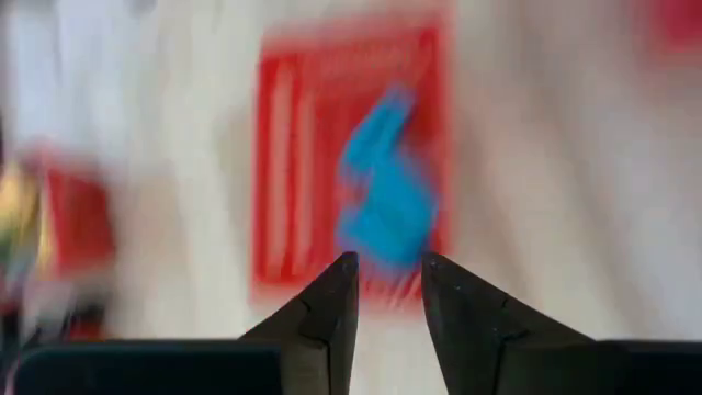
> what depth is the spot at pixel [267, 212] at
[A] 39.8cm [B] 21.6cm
[B]
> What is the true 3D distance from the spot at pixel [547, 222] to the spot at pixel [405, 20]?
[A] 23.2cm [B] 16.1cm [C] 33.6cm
[B]
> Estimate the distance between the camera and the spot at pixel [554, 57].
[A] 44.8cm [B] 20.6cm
[B]
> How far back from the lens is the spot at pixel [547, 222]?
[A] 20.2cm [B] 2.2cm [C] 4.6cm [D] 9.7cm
[A]
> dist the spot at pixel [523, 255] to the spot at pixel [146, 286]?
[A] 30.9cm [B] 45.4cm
[A]
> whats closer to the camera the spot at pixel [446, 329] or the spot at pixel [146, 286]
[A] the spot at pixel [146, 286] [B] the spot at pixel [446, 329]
[B]
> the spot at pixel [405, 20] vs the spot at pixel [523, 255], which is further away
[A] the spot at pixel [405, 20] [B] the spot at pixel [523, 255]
[A]
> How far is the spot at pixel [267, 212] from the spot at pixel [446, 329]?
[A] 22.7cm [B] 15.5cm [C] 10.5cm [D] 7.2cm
[B]
